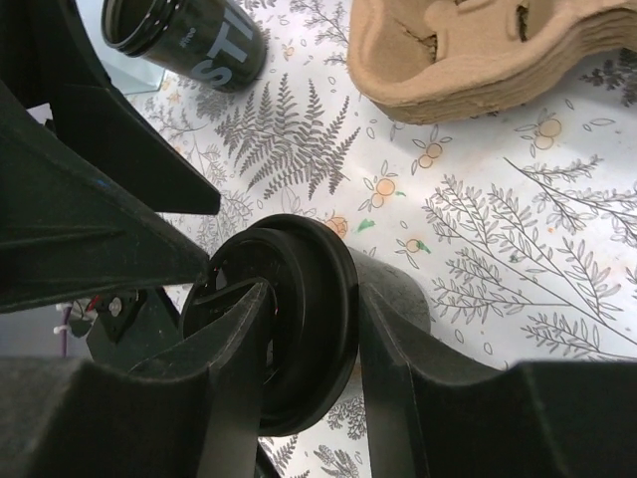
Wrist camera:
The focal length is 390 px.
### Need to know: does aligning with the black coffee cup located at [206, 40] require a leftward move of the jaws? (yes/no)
yes

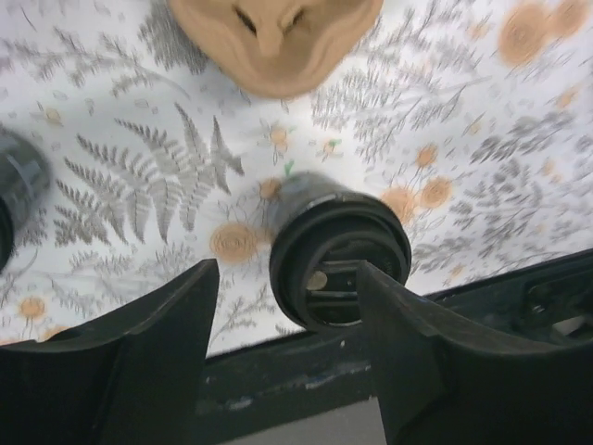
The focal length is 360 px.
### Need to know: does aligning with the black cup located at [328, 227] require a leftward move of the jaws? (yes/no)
no

